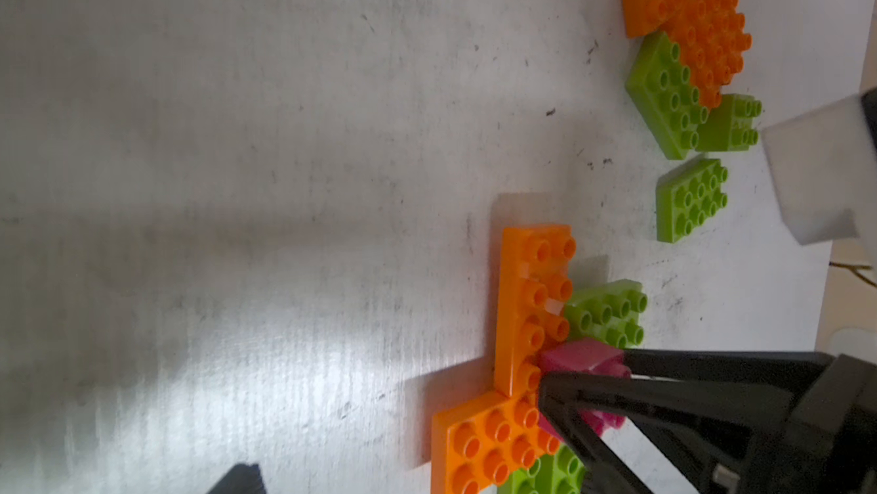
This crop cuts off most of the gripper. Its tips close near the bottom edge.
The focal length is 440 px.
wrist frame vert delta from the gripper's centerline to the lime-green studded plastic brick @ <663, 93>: up by 1.9 inches
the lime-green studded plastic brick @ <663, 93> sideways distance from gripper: right by 4.9 inches
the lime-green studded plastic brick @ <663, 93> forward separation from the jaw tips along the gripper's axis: 6.8 inches
